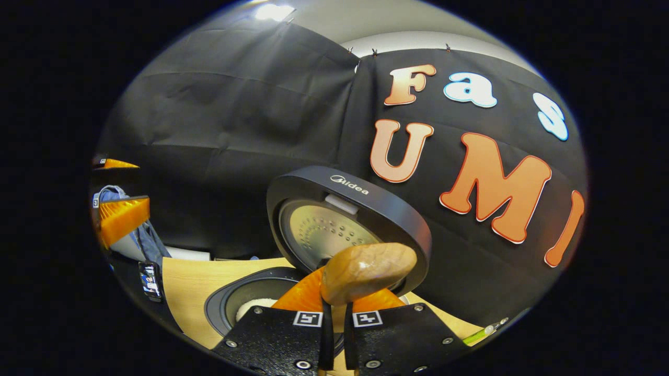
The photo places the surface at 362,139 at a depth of 77.4 centimetres.
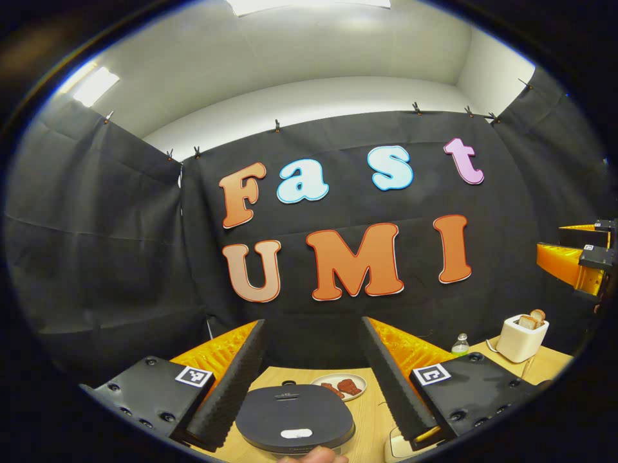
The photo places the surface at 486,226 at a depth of 64.9 centimetres.
